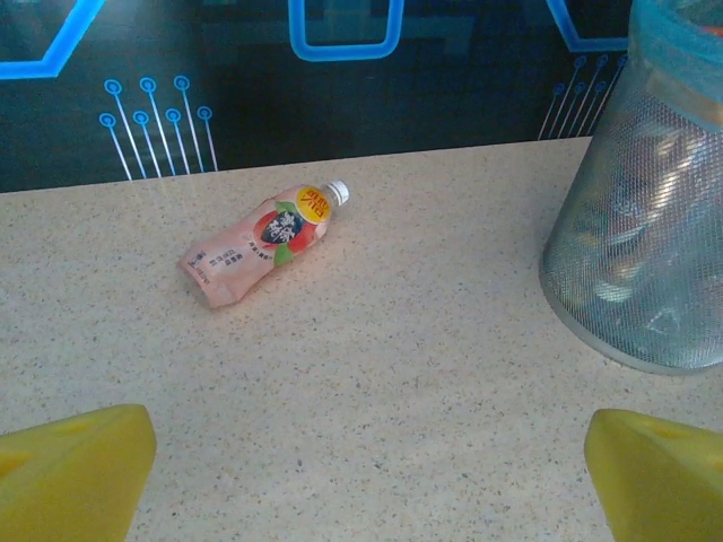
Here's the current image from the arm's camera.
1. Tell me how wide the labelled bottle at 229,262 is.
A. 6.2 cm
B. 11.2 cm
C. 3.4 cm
A.
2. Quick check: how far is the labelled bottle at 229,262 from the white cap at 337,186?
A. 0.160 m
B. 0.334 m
A.
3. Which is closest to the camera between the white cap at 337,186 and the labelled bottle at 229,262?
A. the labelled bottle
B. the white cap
A.
